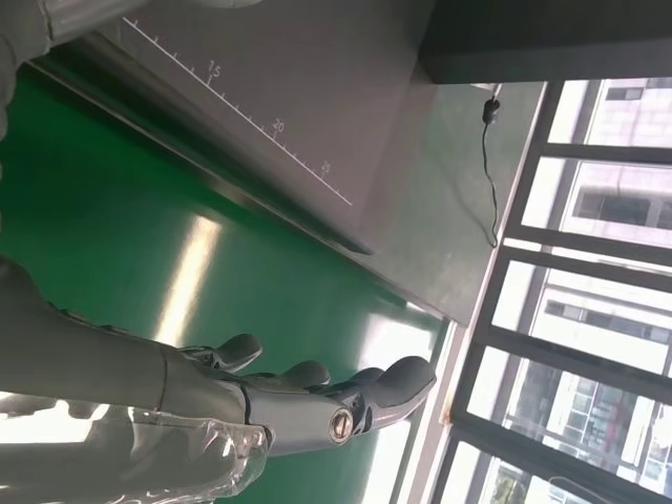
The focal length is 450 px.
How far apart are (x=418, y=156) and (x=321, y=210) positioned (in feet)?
0.532

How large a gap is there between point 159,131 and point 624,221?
2615 millimetres

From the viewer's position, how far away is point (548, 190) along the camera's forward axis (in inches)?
100.54

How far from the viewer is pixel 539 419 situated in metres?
2.167

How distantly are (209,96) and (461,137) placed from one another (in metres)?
0.330

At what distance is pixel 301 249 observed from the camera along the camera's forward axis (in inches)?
14.60

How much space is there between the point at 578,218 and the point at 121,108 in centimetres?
262.1

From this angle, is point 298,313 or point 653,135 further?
point 653,135

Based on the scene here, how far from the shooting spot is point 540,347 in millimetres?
2250

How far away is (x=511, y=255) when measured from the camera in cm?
244.2

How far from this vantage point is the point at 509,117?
22.18 inches

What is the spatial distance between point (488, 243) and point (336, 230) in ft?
1.220

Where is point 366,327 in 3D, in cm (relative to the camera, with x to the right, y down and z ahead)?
(3.2, 8.0, 48.1)

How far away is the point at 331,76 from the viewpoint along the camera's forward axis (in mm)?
245

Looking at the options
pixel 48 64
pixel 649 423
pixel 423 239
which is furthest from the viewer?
pixel 649 423

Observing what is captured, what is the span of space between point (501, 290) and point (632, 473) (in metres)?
0.949

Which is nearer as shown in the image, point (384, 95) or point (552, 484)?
point (384, 95)

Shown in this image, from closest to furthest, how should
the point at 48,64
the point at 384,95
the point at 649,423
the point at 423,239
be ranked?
1. the point at 48,64
2. the point at 384,95
3. the point at 423,239
4. the point at 649,423

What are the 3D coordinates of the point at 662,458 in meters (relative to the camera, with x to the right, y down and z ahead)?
(1.343, 0.853, 1.920)

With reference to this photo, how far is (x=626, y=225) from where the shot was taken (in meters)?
2.321

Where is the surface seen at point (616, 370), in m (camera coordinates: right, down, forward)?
(1.256, 0.531, 2.079)

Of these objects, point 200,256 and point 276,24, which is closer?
point 276,24

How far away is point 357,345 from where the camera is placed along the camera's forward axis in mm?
473
